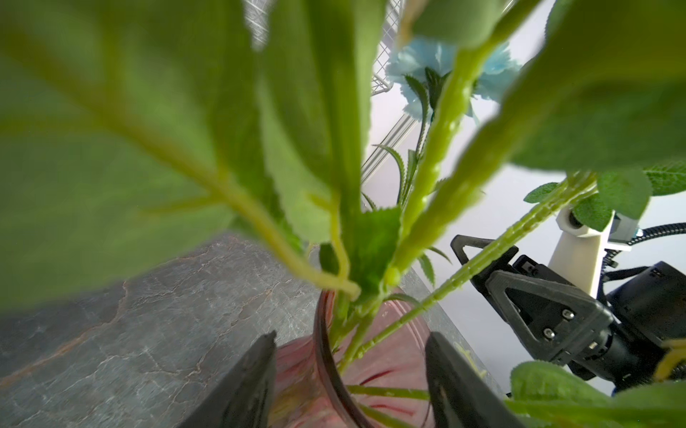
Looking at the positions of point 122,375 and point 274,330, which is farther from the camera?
point 274,330

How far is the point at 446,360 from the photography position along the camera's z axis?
2.95 inches

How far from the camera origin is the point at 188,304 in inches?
11.24

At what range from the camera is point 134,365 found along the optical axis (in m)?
0.23

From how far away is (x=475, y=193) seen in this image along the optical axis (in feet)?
0.24

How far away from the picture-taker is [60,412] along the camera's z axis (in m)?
0.18

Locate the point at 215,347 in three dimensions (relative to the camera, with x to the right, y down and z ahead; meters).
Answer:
(-0.148, 0.146, 0.276)

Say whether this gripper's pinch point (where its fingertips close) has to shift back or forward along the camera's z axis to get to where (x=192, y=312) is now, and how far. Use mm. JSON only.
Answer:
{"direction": "forward", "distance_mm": 187}

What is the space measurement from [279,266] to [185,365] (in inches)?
7.04

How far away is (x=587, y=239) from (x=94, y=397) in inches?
17.43

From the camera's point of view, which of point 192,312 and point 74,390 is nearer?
point 74,390

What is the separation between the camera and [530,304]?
189 mm

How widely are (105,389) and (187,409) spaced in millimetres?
69

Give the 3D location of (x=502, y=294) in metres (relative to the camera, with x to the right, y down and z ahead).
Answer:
(0.131, 0.064, 0.198)

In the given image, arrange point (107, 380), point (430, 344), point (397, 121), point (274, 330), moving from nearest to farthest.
point (430, 344) < point (107, 380) < point (274, 330) < point (397, 121)

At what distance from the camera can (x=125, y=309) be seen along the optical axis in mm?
246

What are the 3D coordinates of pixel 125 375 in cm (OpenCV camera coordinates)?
(-19.9, 14.0, 21.8)

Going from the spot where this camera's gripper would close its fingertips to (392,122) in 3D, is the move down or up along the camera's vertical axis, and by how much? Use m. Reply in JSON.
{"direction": "up", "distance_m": 0.304}

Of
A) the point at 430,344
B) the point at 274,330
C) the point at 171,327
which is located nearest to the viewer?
the point at 430,344

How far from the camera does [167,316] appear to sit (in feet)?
0.87

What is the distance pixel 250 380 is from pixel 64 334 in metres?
0.27

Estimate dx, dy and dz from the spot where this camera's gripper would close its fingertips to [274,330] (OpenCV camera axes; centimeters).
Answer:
(-9.6, 10.3, 23.7)

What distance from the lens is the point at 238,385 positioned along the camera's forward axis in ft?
0.21

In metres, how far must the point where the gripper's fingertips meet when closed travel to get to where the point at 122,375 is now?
0.25

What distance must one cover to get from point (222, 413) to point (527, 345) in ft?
0.75

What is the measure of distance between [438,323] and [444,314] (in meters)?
0.06

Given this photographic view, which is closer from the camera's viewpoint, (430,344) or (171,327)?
(430,344)
